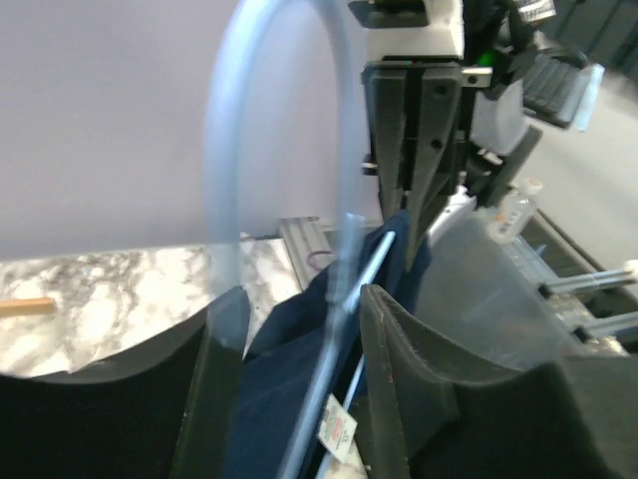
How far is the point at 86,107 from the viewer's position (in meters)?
0.563

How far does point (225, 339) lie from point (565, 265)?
2557 mm

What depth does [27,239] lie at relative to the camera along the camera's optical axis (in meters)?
0.679

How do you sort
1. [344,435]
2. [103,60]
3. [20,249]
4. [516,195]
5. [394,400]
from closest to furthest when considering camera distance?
[394,400] → [344,435] → [103,60] → [20,249] → [516,195]

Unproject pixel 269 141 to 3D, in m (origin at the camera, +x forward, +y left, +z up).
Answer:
(0.704, 0.096, 0.186)

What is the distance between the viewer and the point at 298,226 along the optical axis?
848 mm

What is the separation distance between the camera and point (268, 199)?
2.605 feet

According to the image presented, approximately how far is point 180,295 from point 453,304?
0.510 metres

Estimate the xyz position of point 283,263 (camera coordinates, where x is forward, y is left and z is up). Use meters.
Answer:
(0.765, 0.076, -0.037)

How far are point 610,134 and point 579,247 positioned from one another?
25.94 inches

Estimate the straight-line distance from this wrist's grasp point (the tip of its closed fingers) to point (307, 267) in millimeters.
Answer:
615

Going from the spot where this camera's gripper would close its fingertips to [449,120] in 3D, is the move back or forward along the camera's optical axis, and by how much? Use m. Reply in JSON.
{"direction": "forward", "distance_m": 0.087}

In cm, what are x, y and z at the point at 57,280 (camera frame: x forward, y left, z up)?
(64.0, 43.9, -6.0)

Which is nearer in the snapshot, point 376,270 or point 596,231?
point 376,270

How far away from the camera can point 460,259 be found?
871 mm

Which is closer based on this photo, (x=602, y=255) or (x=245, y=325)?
(x=245, y=325)

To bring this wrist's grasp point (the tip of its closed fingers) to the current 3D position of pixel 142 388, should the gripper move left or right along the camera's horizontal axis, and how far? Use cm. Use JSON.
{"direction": "left", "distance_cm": 2.0}

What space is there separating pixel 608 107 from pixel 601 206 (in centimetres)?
51.8

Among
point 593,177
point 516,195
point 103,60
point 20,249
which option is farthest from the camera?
point 593,177

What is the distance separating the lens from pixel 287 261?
30.38 inches

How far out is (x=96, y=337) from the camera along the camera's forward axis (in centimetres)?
58.3

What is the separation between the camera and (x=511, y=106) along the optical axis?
0.446 metres

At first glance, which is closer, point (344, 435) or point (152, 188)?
point (344, 435)

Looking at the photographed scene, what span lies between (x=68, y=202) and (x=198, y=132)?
0.830 feet

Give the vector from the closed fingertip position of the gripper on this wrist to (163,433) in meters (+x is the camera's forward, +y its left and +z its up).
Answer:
(-0.082, 0.020, -0.014)

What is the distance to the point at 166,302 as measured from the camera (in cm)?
65.2

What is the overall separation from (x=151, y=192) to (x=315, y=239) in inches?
13.02
